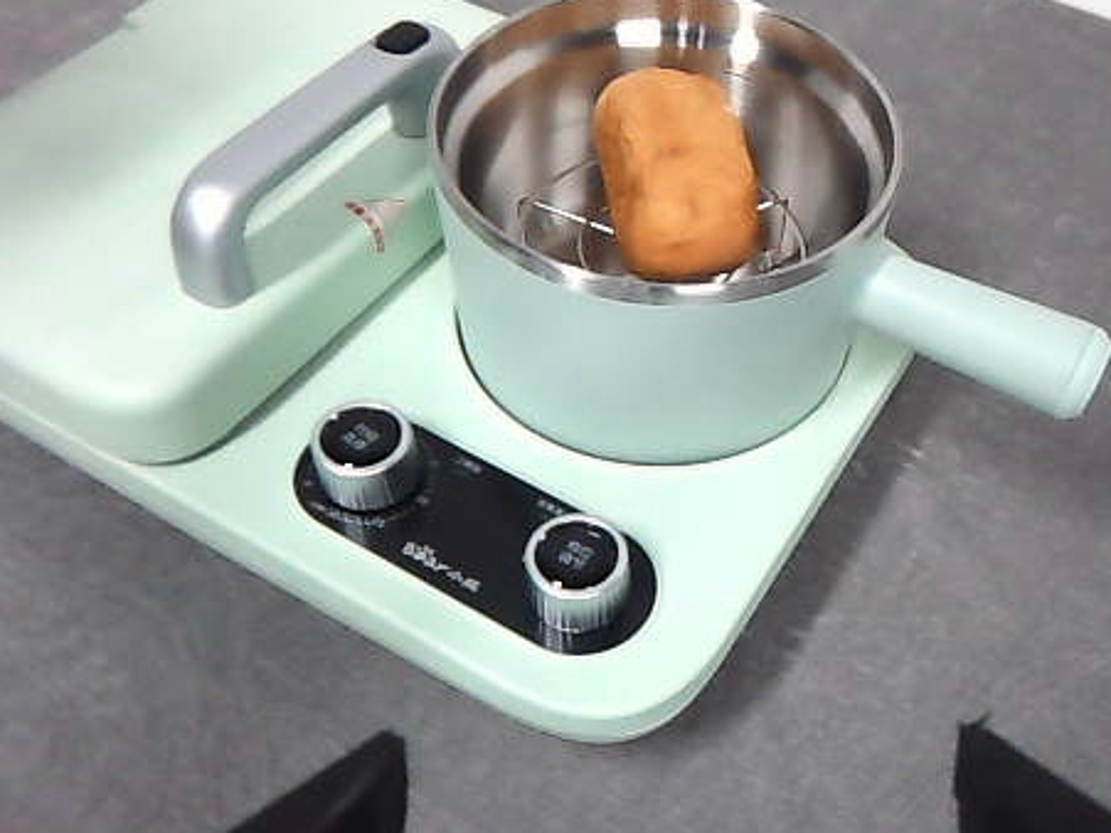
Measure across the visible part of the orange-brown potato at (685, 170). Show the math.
Physical size ≈ 5.0 cm
Edges: (603, 185), (749, 160)
Size in pixels = √((749 − 603)² + (185 − 160)²) = 148 px
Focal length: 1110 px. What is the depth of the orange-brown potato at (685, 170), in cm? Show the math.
Distance = focal length × physical size ÷ size in pixels = 1110 × 5.0 ÷ 148 = 37.5 cm
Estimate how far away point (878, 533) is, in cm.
44.8
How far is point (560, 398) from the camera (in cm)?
37.3
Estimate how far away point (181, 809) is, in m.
0.366
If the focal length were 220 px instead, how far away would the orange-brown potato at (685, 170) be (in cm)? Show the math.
Distance = focal length × physical size ÷ size in pixels = 220 × 5.0 ÷ 148 = 7.4 cm
